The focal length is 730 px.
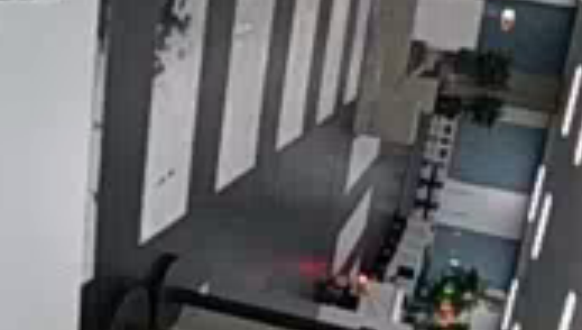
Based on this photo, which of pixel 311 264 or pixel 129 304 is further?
pixel 311 264

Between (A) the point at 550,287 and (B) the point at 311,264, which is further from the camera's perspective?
(A) the point at 550,287

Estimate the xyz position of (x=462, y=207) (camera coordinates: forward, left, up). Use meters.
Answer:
(14.658, -3.477, -0.856)

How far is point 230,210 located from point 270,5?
40.42 inches

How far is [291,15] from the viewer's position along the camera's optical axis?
13.024 ft

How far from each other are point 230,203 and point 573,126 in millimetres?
9240

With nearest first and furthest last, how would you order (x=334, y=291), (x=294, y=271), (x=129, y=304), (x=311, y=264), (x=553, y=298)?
(x=129, y=304)
(x=294, y=271)
(x=311, y=264)
(x=334, y=291)
(x=553, y=298)

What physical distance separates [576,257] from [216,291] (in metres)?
6.349

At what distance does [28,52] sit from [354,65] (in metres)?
5.708

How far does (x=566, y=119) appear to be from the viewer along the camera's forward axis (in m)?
12.070

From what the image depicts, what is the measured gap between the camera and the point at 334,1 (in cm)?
492.3

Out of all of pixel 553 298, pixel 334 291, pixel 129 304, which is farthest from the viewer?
pixel 553 298

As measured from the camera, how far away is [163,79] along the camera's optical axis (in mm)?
2581

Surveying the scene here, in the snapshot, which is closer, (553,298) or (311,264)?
(311,264)

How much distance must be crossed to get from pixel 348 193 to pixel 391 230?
586.5cm

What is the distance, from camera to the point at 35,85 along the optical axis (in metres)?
0.576

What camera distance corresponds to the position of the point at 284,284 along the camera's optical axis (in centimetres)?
519.6

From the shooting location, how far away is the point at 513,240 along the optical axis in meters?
14.428

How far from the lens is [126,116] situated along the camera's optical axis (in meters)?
2.377

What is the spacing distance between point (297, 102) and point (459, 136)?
34.940ft

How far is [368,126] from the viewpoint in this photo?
22.325ft

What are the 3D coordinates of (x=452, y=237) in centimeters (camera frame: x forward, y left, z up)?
(1472.8, -329.0, -147.6)

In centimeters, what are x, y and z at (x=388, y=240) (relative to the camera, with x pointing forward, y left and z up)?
(1229.8, -165.8, -128.5)
